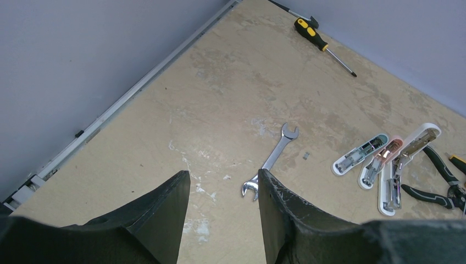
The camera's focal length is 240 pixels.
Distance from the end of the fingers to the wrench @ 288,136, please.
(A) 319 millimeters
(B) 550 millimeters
A
